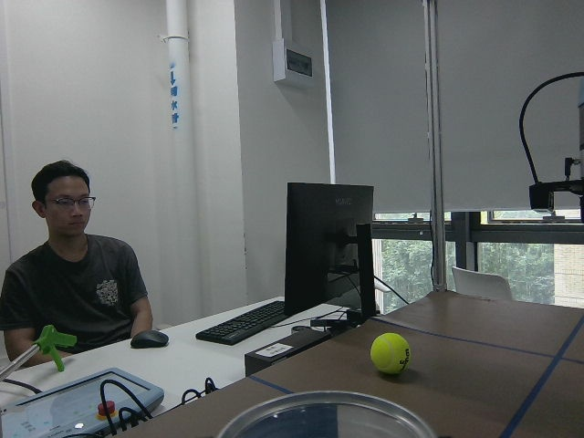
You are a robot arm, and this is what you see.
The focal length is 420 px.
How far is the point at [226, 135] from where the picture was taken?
about 94.4 in
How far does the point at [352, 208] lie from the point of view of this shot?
about 49.6 in
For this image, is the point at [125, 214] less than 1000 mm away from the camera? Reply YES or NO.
NO
